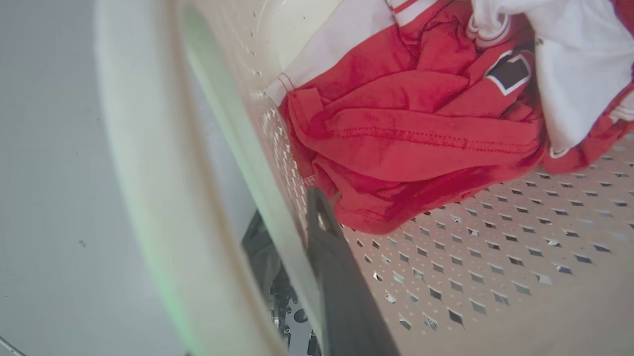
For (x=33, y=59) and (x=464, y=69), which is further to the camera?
(x=33, y=59)

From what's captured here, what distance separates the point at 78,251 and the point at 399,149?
55.4 cm

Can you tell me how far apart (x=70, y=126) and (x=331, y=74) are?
431 millimetres

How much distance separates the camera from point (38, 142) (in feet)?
1.268

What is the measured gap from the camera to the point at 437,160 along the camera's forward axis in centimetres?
18.4

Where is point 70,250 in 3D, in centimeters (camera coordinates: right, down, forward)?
(-42.5, 12.6, 44.0)

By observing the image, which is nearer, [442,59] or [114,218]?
[442,59]

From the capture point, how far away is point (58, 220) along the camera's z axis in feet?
1.392

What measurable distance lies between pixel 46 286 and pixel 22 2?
1.485ft

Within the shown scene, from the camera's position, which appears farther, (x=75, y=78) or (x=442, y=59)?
(x=75, y=78)

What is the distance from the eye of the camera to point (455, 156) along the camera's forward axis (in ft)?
0.604

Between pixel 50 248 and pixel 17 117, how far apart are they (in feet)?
0.725

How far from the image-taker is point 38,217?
0.414 meters

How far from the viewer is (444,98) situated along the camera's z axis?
18.8 centimetres

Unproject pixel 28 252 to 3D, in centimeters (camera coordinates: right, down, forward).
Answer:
(-49.1, 12.7, 42.1)

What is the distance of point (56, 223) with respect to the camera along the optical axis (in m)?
0.425

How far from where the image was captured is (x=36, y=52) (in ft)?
1.155

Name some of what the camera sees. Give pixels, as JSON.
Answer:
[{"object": "white handle", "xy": [151, 198]}]
